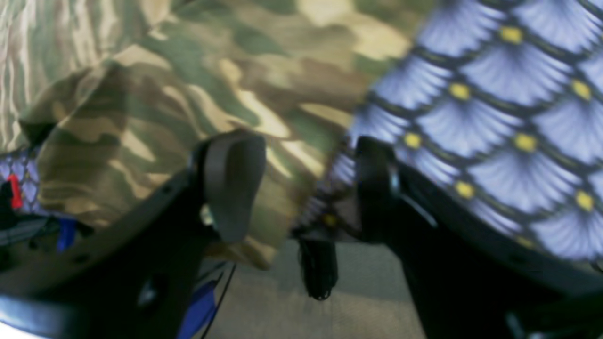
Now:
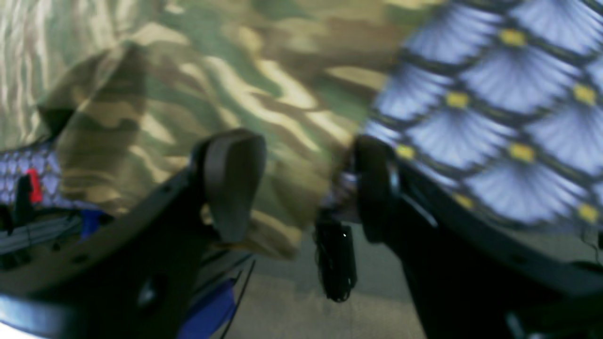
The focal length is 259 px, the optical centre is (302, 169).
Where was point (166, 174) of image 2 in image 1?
[145, 190]
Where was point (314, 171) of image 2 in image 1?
[286, 196]
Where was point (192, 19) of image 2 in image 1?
[175, 47]
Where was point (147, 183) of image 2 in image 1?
[127, 197]
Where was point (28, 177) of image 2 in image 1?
[9, 183]
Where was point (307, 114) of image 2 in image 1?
[281, 142]
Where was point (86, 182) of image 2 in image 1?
[64, 194]
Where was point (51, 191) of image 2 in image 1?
[30, 198]
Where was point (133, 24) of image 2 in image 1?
[115, 43]
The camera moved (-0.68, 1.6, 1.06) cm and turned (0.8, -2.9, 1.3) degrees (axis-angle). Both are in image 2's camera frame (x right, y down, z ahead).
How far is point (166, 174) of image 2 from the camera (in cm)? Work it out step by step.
Same point in image 1: (145, 190)
Lens distortion: small
With the camera's turn undone = (145, 190) rotated by (-0.8, 2.9, -1.3) degrees = (163, 196)
Shift in y = 196 - 174 = 22 px
Pixels from centre = 196 - 169 = 27 px
Depth = (focal length * move down - pixels from centre * move ahead) / shift = (259 * 1.6 - 27 * 1.06) / 22 = (414.4 - 28.62) / 22 = 385.78 / 22 = 17.5 cm
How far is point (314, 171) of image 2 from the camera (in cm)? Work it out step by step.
Same point in image 1: (286, 196)
Lens distortion: small
With the camera's turn undone = (286, 196) rotated by (-0.8, 2.9, -1.3) degrees = (300, 200)
Shift in y = 200 - 171 = 29 px
Pixels from centre = 200 - 169 = 31 px
Depth = (focal length * move down - pixels from centre * move ahead) / shift = (259 * 1.6 - 31 * 1.06) / 29 = (414.4 - 32.86) / 29 = 381.54 / 29 = 13.2 cm
